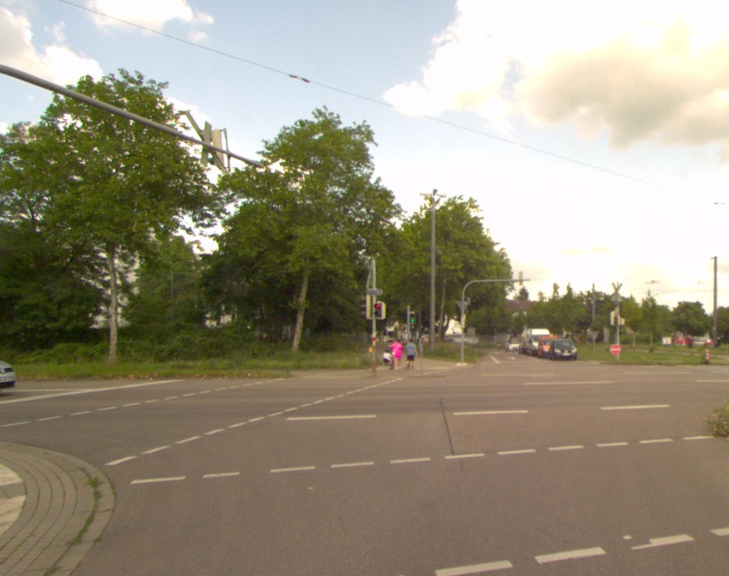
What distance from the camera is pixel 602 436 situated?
848cm

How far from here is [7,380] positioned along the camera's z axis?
58.3 feet

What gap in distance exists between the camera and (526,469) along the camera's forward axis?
6827 mm

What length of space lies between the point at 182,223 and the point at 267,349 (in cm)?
1160

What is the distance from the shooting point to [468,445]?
28.3 ft

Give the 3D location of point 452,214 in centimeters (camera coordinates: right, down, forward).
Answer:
(713, -567, 4581)

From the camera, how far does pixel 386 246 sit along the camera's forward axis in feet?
121

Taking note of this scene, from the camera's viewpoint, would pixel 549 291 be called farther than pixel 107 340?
Yes

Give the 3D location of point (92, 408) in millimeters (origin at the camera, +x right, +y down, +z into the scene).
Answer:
(-5943, 2877, 15572)

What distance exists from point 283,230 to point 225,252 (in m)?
9.69

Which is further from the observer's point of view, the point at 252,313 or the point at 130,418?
the point at 252,313

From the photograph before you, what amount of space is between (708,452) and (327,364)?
80.6 feet

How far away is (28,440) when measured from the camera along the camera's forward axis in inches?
447

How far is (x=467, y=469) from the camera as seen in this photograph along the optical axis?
7121mm

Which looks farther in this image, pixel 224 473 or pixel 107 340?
pixel 107 340

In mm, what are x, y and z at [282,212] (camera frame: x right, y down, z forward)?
(-3803, -3865, 33969)

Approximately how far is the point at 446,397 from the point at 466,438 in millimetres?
6131

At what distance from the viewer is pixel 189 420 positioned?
1305 cm

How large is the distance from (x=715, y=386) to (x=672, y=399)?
14.2ft

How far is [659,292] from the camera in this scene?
1769 inches

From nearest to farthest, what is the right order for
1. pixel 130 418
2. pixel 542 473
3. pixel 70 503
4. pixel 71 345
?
pixel 542 473 → pixel 70 503 → pixel 130 418 → pixel 71 345

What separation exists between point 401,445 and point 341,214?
27.2 meters

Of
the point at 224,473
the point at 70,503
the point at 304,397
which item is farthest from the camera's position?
the point at 304,397
